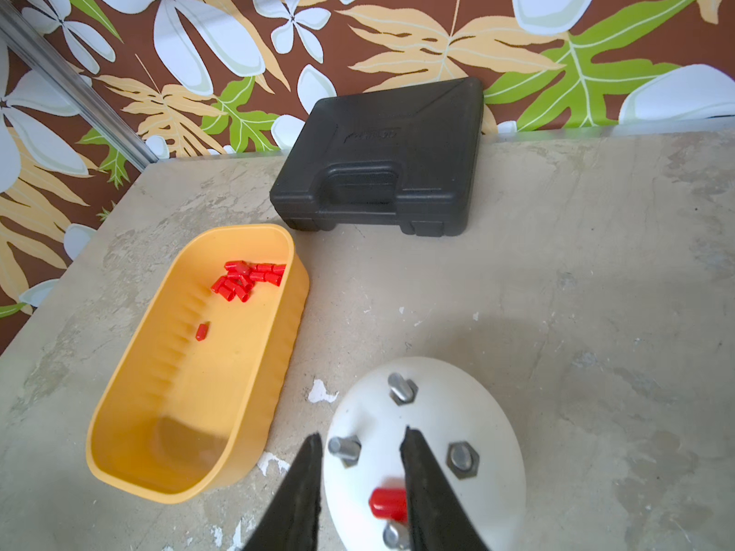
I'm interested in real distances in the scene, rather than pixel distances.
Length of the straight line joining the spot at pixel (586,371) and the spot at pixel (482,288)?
About 10.2 cm

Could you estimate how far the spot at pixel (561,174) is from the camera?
About 34.3 cm

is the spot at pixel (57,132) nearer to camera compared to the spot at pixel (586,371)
No

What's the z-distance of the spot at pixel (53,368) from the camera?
About 42.6 cm

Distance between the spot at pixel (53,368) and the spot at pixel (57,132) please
About 41.3 cm

